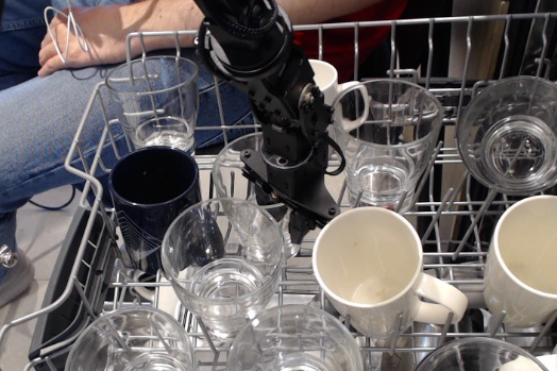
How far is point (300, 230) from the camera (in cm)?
57.0
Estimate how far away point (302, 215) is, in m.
0.550
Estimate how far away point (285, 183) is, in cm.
53.4
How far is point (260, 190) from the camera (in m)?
0.575
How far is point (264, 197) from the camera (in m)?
0.580
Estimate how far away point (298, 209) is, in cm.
55.7
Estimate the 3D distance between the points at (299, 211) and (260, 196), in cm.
4.7
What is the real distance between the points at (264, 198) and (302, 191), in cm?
4.9
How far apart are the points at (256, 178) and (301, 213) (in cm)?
5.4
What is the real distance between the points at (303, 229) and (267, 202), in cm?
4.8
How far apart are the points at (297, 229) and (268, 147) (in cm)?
9.6
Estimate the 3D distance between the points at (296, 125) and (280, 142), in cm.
2.0
